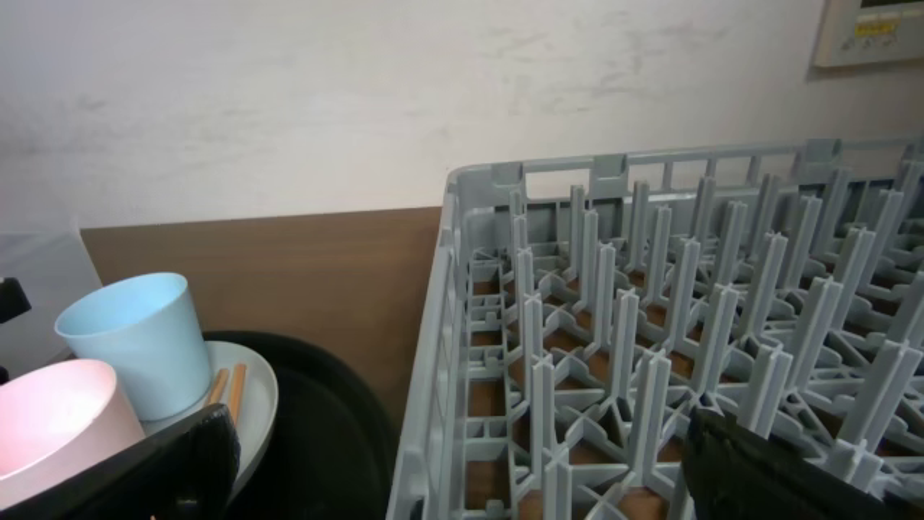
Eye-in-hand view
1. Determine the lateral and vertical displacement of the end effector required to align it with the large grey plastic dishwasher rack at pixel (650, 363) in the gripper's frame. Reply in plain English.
Move 0.085 meters right and 0.057 meters down.
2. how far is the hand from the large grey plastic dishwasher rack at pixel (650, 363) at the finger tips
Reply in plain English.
0.142 meters away.
